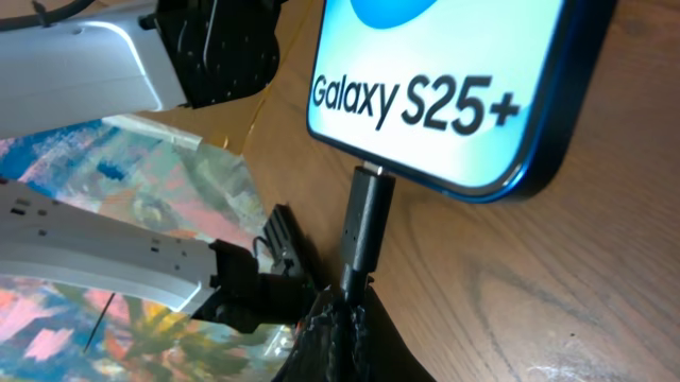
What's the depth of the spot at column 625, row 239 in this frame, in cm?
About 22.6cm
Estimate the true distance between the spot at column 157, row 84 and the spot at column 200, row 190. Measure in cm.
About 82.5cm
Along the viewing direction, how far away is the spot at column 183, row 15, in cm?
About 18.5cm
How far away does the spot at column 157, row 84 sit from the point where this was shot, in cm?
About 20.1cm
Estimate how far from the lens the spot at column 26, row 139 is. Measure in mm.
About 762mm
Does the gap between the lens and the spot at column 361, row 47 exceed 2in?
Yep
